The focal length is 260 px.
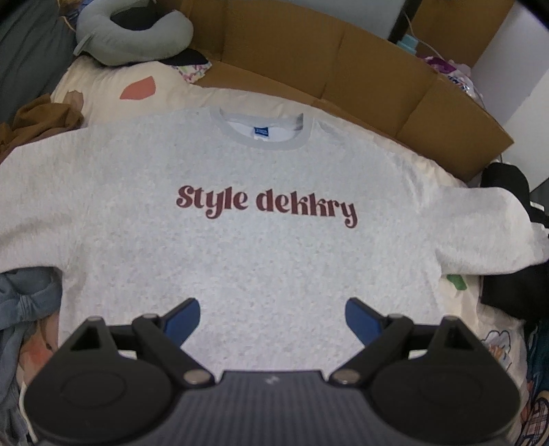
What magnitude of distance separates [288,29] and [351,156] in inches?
13.44

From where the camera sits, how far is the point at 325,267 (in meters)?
0.340

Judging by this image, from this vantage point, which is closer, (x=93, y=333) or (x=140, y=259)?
(x=93, y=333)

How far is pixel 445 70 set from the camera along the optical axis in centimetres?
37.8

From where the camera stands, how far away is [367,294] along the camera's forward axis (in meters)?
0.333

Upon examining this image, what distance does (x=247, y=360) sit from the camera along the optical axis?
0.270 meters

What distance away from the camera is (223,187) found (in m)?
0.362

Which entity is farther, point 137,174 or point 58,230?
point 137,174

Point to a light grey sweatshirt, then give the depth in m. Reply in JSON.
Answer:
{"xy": [260, 164], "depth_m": 0.390}

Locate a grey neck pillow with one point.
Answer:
[132, 35]

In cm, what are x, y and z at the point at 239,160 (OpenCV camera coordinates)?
(-5.6, -12.6, 38.7)

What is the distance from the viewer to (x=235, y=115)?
427 mm

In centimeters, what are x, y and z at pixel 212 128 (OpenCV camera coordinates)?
(-10.7, -19.1, 40.1)

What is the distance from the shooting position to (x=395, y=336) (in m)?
0.080

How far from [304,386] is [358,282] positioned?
0.304 meters

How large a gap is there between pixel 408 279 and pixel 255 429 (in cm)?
37.7

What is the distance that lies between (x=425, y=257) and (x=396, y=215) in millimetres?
88

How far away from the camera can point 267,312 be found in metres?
0.300

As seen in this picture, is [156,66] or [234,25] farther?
[234,25]

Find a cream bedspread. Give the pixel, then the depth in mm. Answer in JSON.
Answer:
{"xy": [113, 85], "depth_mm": 353}
